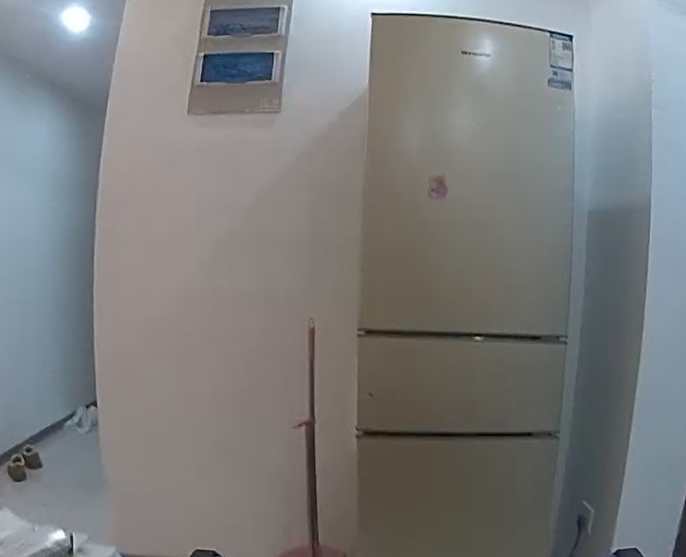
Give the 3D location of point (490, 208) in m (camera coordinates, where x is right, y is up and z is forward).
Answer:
(0.355, 0.178, 1.353)

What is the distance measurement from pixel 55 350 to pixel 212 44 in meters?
2.518

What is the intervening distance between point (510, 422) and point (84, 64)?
3159mm

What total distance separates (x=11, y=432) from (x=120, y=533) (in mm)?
1612

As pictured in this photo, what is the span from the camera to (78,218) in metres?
3.778

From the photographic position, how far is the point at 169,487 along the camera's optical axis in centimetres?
186.5

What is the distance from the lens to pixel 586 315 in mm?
1816

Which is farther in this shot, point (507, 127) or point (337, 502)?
point (337, 502)

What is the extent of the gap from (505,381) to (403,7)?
136.7cm

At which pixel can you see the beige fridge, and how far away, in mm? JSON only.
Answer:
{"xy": [463, 308], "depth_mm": 1352}

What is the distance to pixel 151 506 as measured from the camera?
1.869m

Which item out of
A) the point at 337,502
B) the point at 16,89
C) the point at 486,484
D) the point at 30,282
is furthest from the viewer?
the point at 30,282

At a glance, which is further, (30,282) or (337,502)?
(30,282)

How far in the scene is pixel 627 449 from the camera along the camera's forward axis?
1416 millimetres

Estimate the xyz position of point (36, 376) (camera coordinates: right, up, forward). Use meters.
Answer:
(-2.006, -0.525, 3.265)

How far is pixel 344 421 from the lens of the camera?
1.827m

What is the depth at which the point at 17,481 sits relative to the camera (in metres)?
2.678

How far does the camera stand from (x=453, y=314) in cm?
135.2
